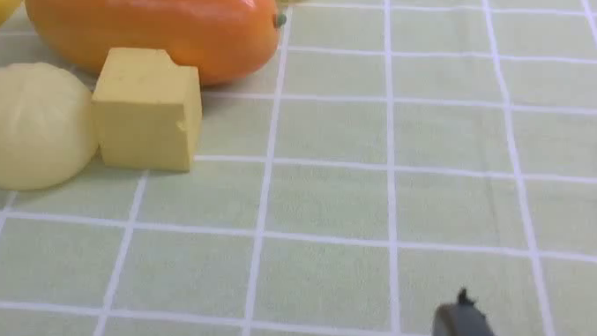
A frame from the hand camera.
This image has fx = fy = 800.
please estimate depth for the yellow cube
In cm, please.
28.4cm
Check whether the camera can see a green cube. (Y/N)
N
